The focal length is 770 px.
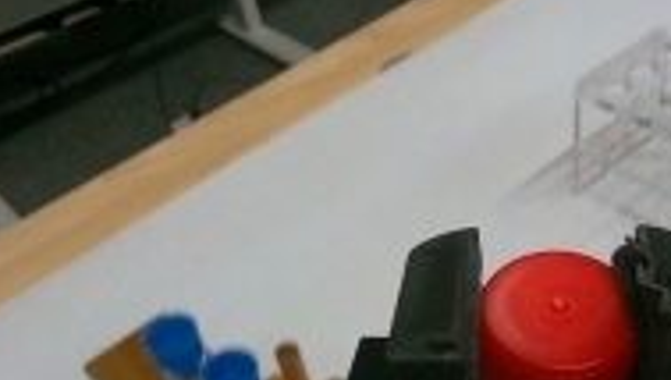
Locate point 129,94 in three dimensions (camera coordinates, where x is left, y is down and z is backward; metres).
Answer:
(0.470, -0.219, -1.973)

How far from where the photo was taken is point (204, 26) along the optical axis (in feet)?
7.092

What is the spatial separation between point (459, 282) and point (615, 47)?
52.4 centimetres

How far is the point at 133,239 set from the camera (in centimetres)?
49.5

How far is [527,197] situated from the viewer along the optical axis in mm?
452

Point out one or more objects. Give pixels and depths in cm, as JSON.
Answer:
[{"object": "white sheet", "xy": [317, 218], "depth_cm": 47.6}]

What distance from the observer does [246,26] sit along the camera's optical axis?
200.0cm

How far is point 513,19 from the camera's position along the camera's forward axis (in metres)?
0.628

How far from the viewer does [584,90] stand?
401 mm

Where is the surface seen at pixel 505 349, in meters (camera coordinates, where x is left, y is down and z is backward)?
(-0.020, 0.019, -0.089)

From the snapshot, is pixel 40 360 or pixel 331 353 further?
pixel 40 360

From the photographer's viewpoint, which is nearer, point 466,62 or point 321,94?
point 466,62

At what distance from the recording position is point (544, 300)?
0.094m

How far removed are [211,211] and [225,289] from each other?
0.244ft

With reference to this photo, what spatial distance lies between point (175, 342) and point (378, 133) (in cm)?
31.1

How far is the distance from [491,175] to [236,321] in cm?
17.6

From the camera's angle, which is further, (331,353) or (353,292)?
(353,292)

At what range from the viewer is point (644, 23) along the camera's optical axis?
586mm
